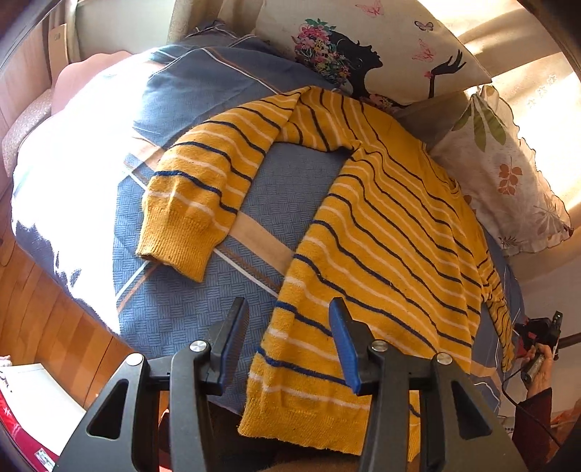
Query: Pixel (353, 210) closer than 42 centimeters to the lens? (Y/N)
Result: Y
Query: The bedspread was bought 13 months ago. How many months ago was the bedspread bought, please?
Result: 13 months ago
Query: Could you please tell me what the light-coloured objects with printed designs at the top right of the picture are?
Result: They are pillows.
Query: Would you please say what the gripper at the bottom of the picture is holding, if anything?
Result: The gripper doesn't appear to be holding anything, as its fingers are open.
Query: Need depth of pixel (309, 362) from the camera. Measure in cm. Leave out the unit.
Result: 16.0
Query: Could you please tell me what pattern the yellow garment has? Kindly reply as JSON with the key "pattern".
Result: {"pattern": "stripes"}
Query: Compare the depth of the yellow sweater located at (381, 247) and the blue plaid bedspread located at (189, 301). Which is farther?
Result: yellow sweater
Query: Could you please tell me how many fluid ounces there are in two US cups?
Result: There are 16 US fluid ounces in two US cups.
